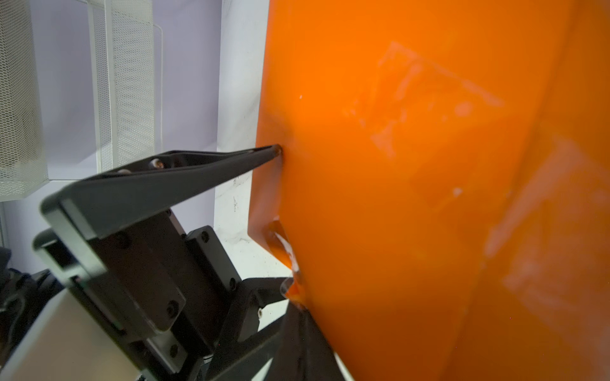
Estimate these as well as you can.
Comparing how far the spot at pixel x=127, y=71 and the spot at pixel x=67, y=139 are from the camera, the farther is the spot at pixel x=67, y=139.
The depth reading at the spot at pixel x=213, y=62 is 21.1 inches.
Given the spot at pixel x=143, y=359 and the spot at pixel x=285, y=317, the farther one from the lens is the spot at pixel x=143, y=359.
